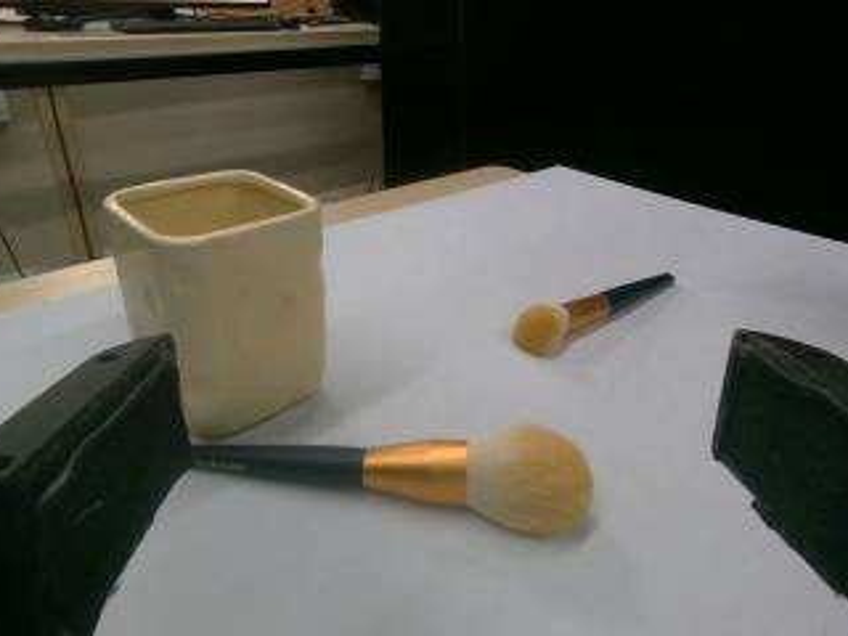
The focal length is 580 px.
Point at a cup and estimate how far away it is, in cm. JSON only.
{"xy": [186, 215], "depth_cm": 29.8}
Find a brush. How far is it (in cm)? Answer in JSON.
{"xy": [515, 475], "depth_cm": 23.0}
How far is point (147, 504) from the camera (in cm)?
7.7
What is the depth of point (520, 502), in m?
0.23
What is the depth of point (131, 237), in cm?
24.1
